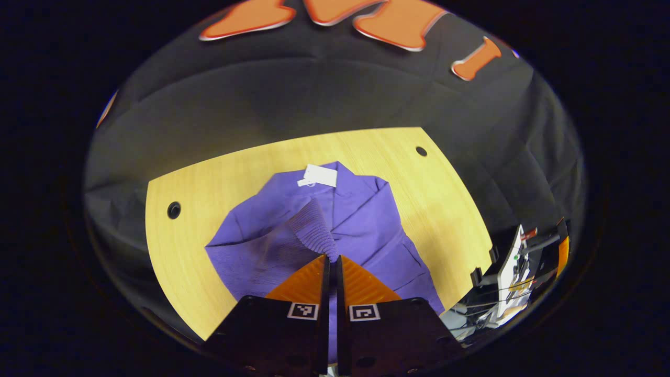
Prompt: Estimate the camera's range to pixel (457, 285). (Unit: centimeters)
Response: 35.9

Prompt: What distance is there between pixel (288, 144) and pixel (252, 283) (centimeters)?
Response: 46.0

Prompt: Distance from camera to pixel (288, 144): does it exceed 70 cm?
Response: no

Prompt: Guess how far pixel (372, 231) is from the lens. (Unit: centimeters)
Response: 40.0

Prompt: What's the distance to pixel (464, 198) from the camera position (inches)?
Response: 21.5

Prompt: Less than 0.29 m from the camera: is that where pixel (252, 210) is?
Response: no

